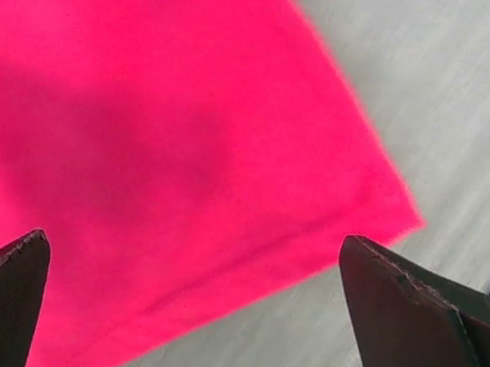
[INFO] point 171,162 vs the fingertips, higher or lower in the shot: higher
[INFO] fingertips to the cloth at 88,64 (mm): 84
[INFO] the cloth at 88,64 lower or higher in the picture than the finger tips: higher
